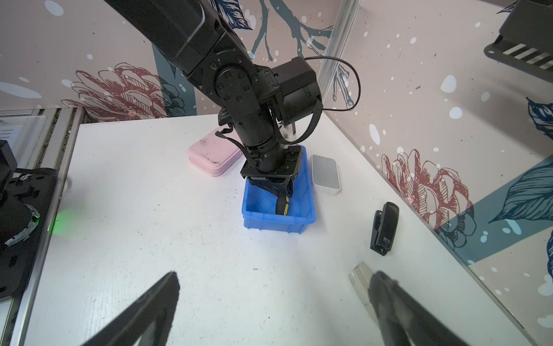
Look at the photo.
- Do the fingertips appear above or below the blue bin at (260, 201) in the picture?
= below
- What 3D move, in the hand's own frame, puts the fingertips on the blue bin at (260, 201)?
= left: 3.4cm, then down: 15.1cm, then forward: 28.4cm
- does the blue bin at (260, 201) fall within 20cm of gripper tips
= no
